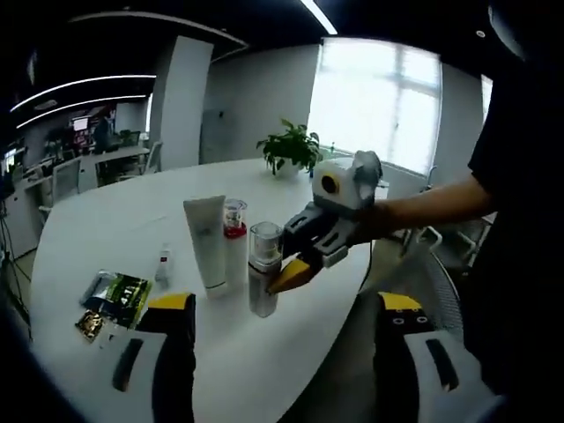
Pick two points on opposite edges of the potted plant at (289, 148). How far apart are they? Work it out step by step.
Real span ~ 30.7 cm
Opposite edges: (275, 133), (310, 170)
Apparent span = sqrt((310 - 275)**2 + (170 - 133)**2) = 51 px
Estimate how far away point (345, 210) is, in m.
0.217
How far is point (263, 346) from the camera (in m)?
0.223
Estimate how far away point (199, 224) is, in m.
0.227
